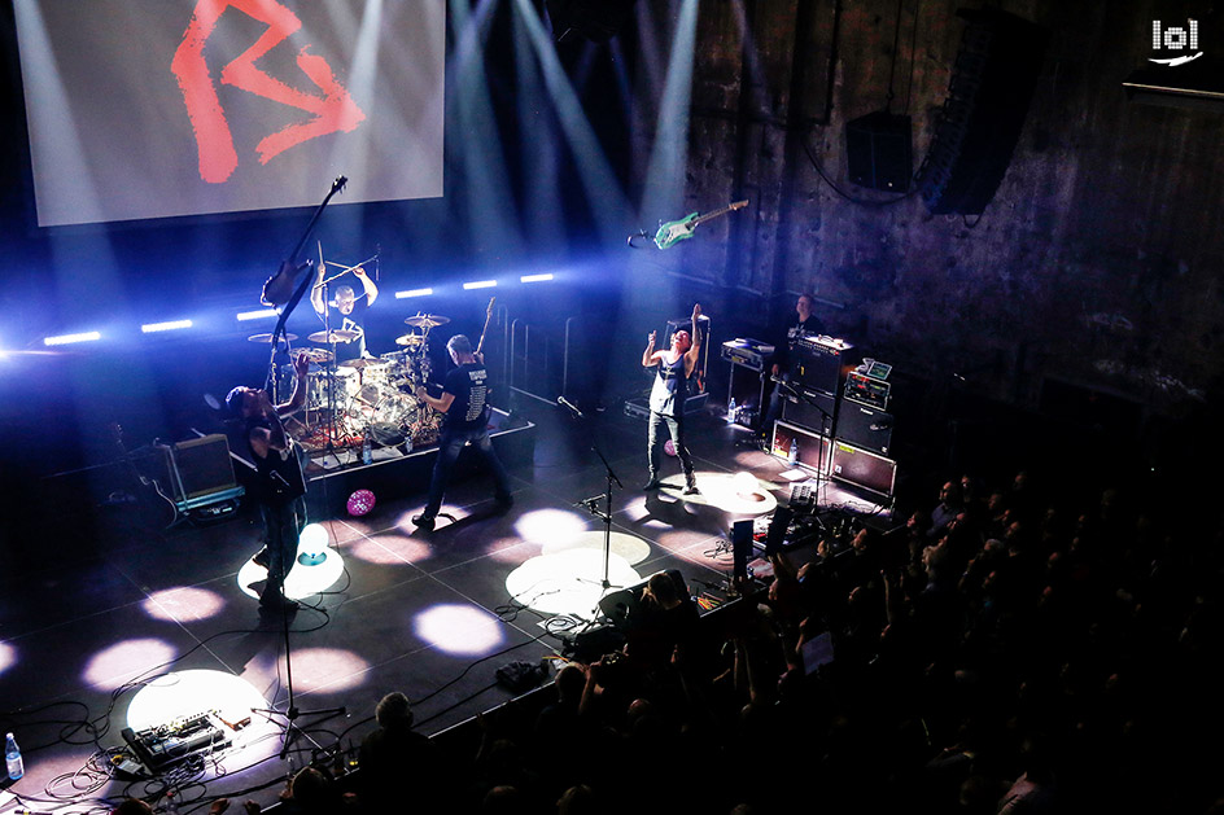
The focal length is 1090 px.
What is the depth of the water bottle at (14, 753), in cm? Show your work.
Edges: (10, 732), (17, 781)
True size: about 25.1 cm
Size in pixels = sqrt((17 - 10)^2 + (781 - 732)^2) = 49 px
Depth = focal length * true size / size in pixels = 1090 * 25.1 / 49 = 558.3 cm
